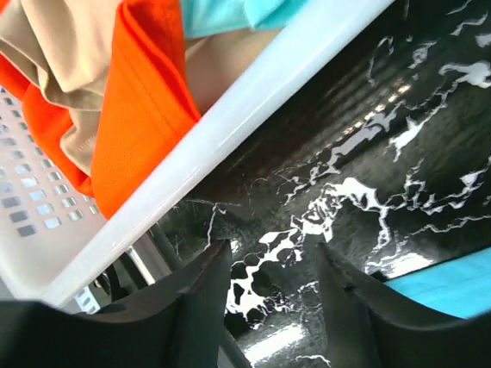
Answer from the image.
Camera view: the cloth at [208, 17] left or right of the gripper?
left

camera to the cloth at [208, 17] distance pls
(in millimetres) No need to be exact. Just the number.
125

